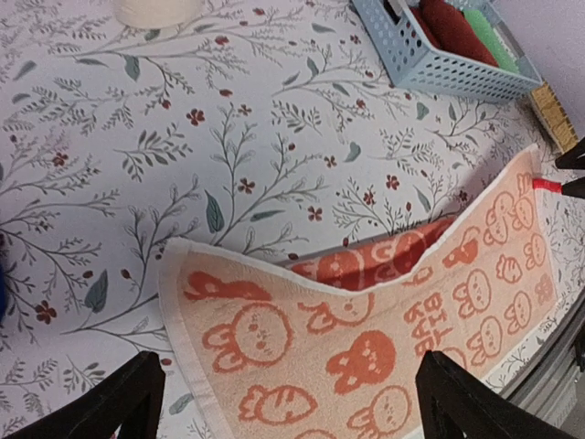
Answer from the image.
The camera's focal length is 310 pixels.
(1) Suppose the planner mirrors the frame horizontally. Which side, right or left, holds the basket located at (415, 64)?
A: right B: left
Solution: B
(2) To tow the basket located at (415, 64) further from the centre of the photo, which side of it should the rope be tied to, left or right?
A: right B: left
Solution: A
